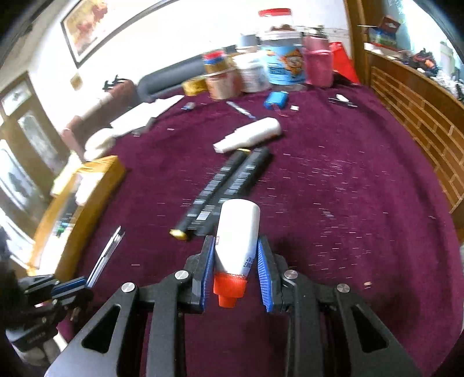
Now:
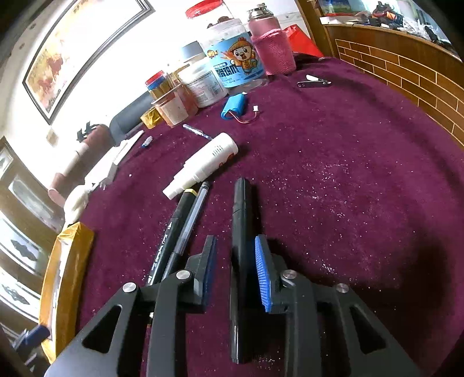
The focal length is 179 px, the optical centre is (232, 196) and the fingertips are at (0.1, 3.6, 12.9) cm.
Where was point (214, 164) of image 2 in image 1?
[260, 137]
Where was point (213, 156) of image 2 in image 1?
[263, 131]
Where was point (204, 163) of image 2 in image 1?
[254, 134]
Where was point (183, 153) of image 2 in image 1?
[227, 124]
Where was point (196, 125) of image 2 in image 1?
[240, 105]
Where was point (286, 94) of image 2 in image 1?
[317, 104]
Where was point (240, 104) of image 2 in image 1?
[283, 100]
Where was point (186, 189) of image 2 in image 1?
[238, 148]
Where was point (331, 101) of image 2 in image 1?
[350, 119]
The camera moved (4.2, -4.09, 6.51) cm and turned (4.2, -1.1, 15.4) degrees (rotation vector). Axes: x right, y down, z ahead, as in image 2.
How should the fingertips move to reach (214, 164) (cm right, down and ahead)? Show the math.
In image 1: (260, 137)
Lens distortion: small
Without the rotation = (260, 137) rotated by (-4.2, 1.1, -15.4) degrees = (248, 145)
Disparity in x = 248 - 214 = 34 px
Pixels from centre = 248 - 232 = 16 px
Depth = (focal length * move right - pixels from centre * move ahead) / disparity = (179 * 4.2 - 16 * 6.51) / 34 = (751.8 - 104.16) / 34 = 647.64 / 34 = 19.0 cm
Right of the camera = (x - centre x) * depth / focal length = (214 - 232) * 19.0 / 179 = -1.9 cm
Down from the camera = (y - centre y) * depth / focal length = (164 - 196) * 19.0 / 179 = -3.4 cm
From the fingertips = (right, down, depth) - fingertips = (-1.9, -3.4, 19.0) - (0.1, 3.6, 12.9) = (-2.0, -7.0, 6.1) cm
Between the fingers? no
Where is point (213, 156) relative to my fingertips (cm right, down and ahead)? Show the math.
In image 1: (263, 131)
Lens distortion: small
Without the rotation = (263, 131) rotated by (-4.2, 1.1, -15.4) degrees = (249, 139)
Disparity in x = 249 - 213 = 36 px
Pixels from centre = 249 - 232 = 17 px
Depth = (focal length * move right - pixels from centre * move ahead) / disparity = (179 * 4.2 - 17 * 6.51) / 36 = (751.8 - 110.67) / 36 = 641.13 / 36 = 17.8 cm
Right of the camera = (x - centre x) * depth / focal length = (213 - 232) * 17.8 / 179 = -1.9 cm
Down from the camera = (y - centre y) * depth / focal length = (156 - 196) * 17.8 / 179 = -4.0 cm
From the fingertips = (right, down, depth) - fingertips = (-1.9, -4.0, 17.8) - (0.1, 3.6, 12.9) = (-2.0, -7.6, 4.9) cm
Between the fingers? no
